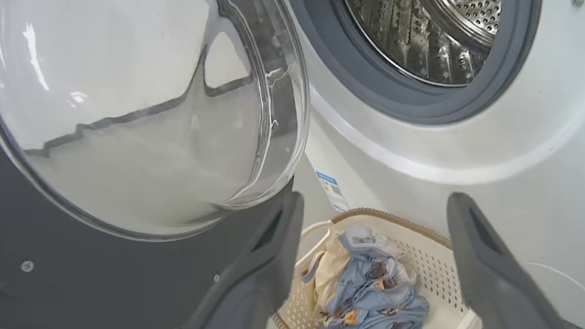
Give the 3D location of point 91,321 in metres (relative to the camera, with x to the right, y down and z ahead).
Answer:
(-0.135, 0.107, 0.279)

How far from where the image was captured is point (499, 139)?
0.349 meters

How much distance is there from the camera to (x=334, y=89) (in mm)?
539

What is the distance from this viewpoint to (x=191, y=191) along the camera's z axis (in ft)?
1.029

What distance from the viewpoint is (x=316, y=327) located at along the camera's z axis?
570 millimetres

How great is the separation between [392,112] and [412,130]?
3.6cm

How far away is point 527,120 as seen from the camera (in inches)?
12.10

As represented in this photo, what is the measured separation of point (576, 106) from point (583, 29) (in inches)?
2.45

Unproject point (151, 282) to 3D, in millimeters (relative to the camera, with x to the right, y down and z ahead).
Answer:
(-108, 92, 314)

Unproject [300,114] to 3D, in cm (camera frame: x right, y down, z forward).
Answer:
(0.8, -5.0, 37.7)

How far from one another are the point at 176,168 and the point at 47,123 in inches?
3.33

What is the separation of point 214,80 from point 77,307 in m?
0.189

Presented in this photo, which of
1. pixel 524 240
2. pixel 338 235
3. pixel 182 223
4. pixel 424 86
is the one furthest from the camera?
pixel 338 235

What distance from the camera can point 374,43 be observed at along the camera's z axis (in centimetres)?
51.9

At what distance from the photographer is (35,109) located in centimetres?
25.5

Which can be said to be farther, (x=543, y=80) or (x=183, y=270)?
(x=183, y=270)

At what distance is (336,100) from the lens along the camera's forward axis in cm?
55.2

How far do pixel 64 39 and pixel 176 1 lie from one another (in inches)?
3.35

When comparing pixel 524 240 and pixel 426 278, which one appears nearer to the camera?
pixel 524 240

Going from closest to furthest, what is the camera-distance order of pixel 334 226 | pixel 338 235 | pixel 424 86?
1. pixel 424 86
2. pixel 338 235
3. pixel 334 226

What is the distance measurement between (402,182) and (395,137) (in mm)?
69

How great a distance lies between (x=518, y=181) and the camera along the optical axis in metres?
0.342

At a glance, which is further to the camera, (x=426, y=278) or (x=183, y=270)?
(x=426, y=278)
